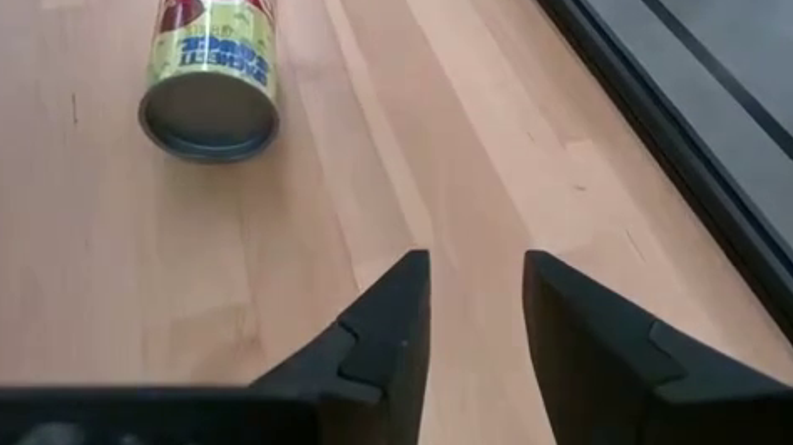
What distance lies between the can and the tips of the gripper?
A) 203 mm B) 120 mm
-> A) 203 mm
